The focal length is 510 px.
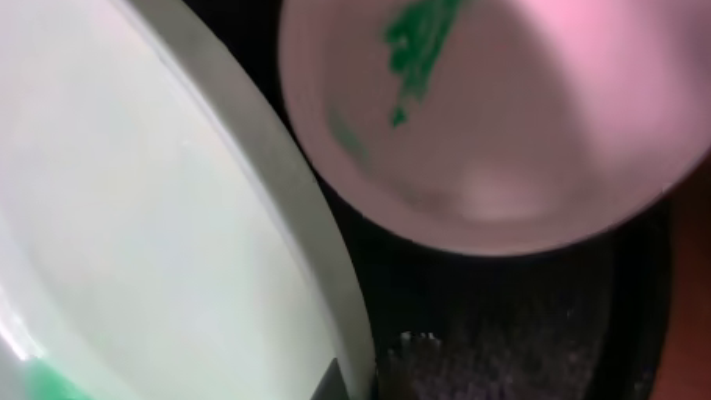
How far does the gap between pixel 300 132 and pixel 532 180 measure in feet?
0.341

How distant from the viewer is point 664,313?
19.4 centimetres

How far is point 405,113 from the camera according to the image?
9.17 inches

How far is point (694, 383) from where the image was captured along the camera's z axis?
189mm

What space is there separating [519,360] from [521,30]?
0.467ft

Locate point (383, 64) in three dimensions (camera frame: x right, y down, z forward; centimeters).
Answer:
(1.3, -6.3, 23.8)

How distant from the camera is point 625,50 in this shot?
0.696 ft

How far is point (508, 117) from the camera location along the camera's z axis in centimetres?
22.1

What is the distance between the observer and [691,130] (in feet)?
0.645

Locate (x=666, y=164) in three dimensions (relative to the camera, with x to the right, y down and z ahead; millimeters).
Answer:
(123, -14, 198)

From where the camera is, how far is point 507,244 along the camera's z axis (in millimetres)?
208

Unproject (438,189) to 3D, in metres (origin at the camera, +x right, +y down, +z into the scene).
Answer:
(0.037, -0.004, 0.224)

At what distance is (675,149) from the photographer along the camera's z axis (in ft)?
0.649

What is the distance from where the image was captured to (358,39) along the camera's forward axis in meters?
0.241

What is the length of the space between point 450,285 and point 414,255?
2.0cm

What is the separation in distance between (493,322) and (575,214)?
0.056 metres

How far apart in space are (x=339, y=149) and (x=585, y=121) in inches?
4.19

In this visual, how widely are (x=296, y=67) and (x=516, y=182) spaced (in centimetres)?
11.2
